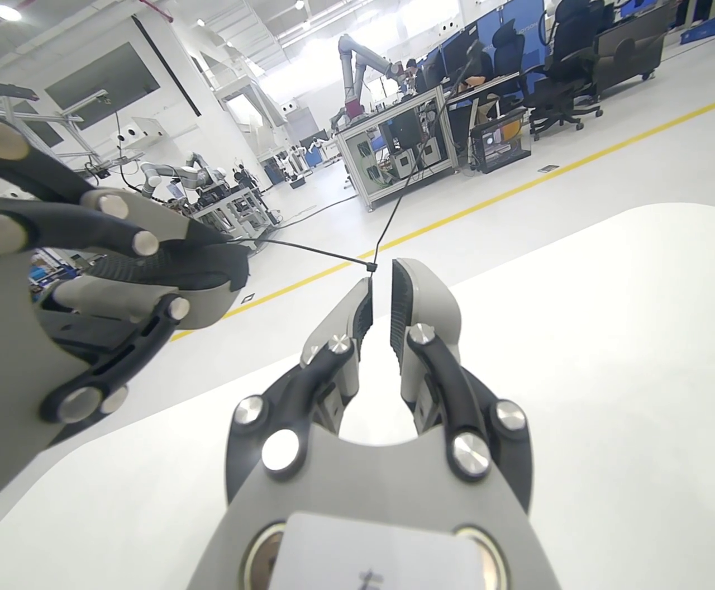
[request] Let me know the depth of the spot at pixel (664, 131). Tell me briefly.
[reply] About 6.2 feet.
[request] Which is farther away in this picture, the spot at pixel (203, 404) or the spot at pixel (272, 41)? Tell me briefly.
[reply] The spot at pixel (272, 41), by depth.
[request] Can you tell if the spot at pixel (212, 447) is closer to the camera than the spot at pixel (204, 532)? Reply YES or NO.
[reply] NO
